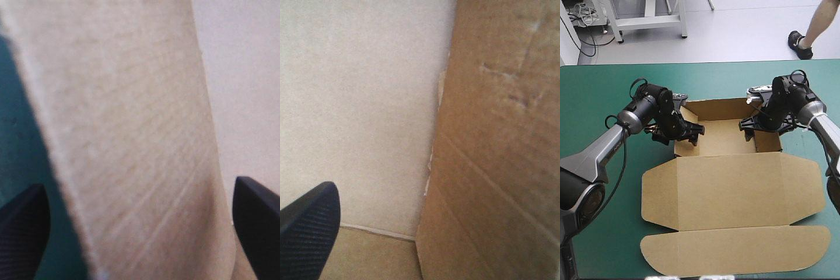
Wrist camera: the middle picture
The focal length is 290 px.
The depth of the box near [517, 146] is 0.09 metres.
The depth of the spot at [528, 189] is 0.09 metres.
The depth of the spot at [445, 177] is 0.15 metres.
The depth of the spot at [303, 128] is 0.19 metres.
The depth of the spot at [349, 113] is 0.19 metres.
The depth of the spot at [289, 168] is 0.20 metres.
